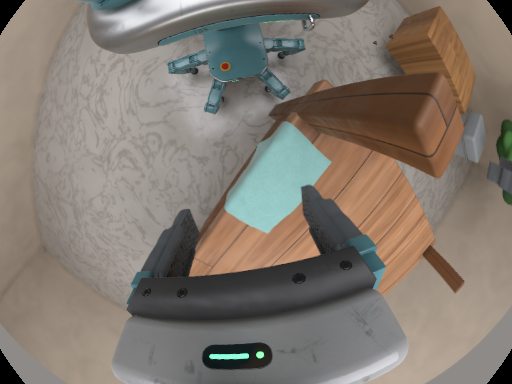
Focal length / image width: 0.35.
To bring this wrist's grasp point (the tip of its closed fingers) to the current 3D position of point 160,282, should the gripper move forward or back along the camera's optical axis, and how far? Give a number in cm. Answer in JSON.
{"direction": "back", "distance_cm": 9.0}

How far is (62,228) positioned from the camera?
1.29 meters

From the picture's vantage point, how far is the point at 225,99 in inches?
38.84

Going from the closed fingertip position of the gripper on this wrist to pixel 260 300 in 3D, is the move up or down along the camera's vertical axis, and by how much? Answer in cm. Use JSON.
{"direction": "down", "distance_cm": 1.8}

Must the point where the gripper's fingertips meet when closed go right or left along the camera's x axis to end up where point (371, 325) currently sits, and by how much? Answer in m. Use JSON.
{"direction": "right", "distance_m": 0.039}

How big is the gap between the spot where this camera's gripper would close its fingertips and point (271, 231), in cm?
27.5

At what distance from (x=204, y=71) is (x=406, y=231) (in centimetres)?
128.2

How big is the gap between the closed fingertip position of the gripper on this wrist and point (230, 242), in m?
0.29

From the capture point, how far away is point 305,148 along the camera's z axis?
338 mm

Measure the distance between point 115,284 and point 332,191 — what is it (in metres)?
2.72

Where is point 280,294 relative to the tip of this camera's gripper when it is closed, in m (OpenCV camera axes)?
(0.015, 0.016, -0.101)

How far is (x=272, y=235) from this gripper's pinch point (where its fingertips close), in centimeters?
28.3

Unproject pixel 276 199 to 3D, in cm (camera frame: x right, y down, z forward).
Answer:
(4.3, 1.6, 37.9)

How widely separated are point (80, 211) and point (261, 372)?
2.16m

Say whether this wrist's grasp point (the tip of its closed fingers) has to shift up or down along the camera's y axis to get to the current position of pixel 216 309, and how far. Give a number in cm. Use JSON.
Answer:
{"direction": "down", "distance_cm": 2.1}

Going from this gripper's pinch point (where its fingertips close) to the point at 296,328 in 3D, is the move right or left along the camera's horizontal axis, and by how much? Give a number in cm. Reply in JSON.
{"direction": "right", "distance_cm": 1.9}

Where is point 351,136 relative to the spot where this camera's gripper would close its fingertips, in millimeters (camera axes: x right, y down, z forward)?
(122, -83, 37)

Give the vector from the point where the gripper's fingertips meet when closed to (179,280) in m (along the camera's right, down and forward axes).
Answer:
(-0.023, 0.019, -0.090)

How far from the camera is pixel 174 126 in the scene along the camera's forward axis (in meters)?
1.03

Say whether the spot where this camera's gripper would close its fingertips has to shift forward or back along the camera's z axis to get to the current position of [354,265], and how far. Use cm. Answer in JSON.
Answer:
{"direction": "back", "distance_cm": 9.8}
